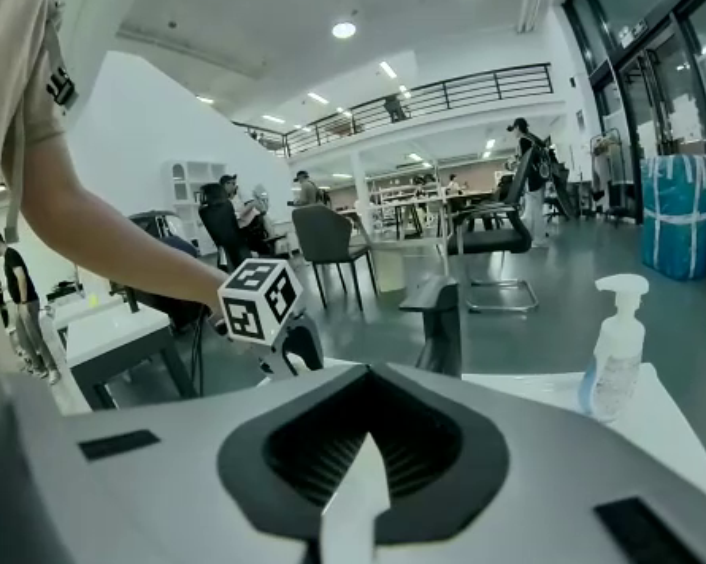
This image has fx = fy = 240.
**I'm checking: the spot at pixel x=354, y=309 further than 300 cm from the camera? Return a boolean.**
False

